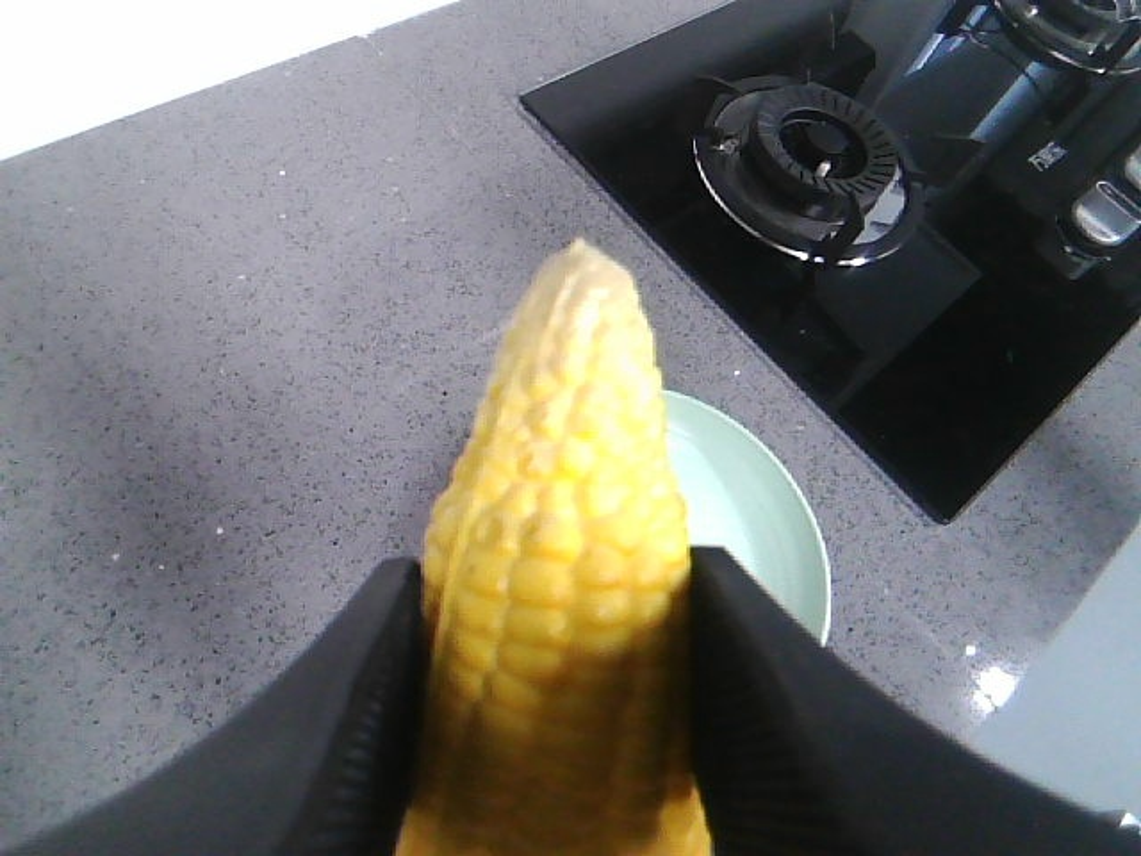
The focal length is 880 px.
If the image were wrongly displayed as its mirror image, which way would one look from the corn to find the burner, right or left?
Answer: Left
By the rule that equal-sized things look smaller with distance, which of two equal-sized objects at these positions would seem largest, the burner or the corn?
Answer: The corn
If the burner were shoved sideways into the corn, which side of the burner would take the hit, left or right, as the camera sees it?
Answer: Left
